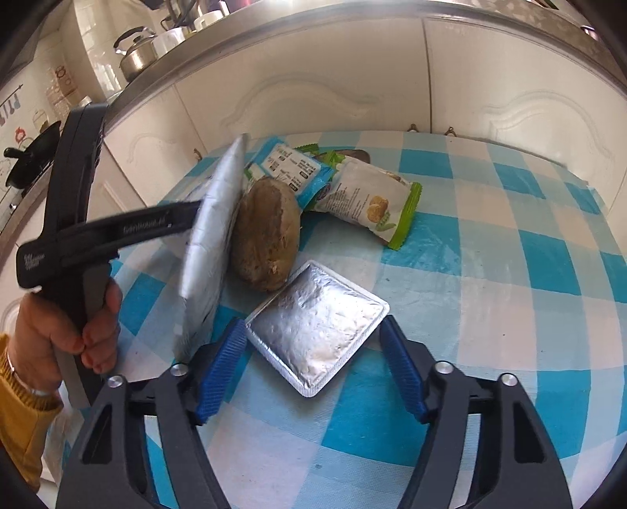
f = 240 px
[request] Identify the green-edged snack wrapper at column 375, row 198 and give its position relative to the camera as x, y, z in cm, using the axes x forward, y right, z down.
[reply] 15.8, 4.1, -4.2
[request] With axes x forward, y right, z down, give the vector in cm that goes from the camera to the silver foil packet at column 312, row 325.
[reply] 12.4, -0.1, 3.5
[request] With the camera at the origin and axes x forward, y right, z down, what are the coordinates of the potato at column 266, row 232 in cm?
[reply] 14.4, -2.9, -1.6
